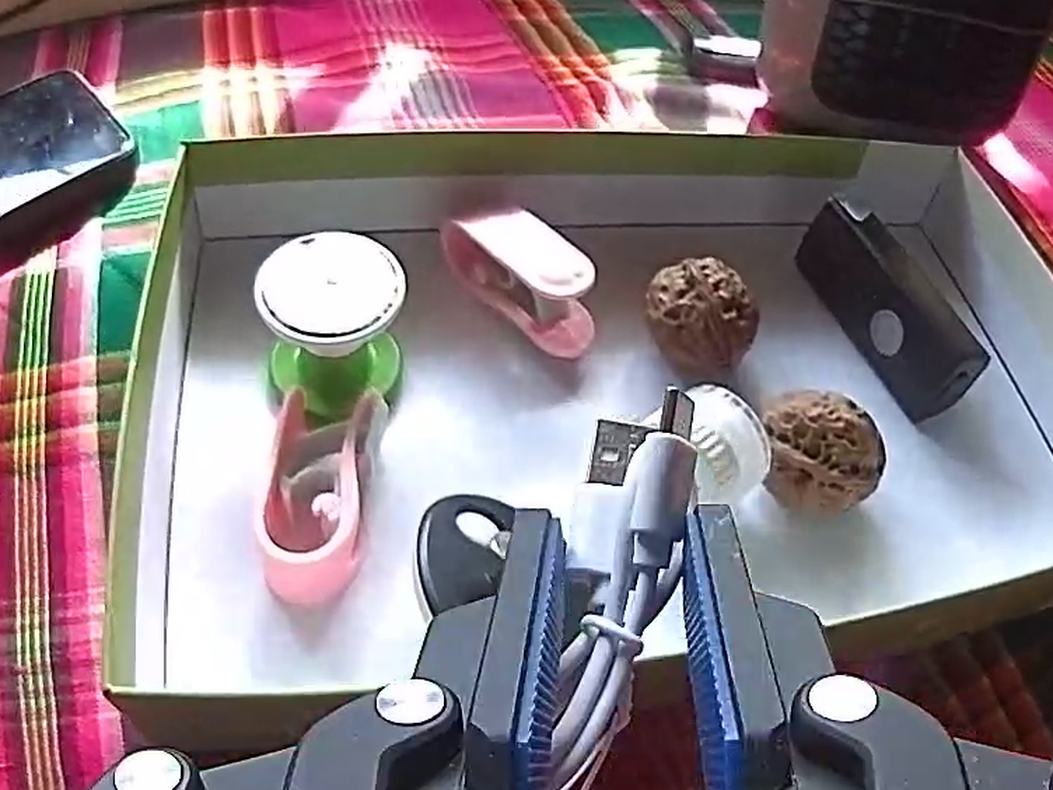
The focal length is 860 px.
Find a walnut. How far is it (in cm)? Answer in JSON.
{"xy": [824, 439], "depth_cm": 18.8}
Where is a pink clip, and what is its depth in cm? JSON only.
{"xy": [520, 268], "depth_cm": 20.9}
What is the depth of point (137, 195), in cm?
23.8
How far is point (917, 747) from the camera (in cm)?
7.0
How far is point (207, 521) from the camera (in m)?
0.170
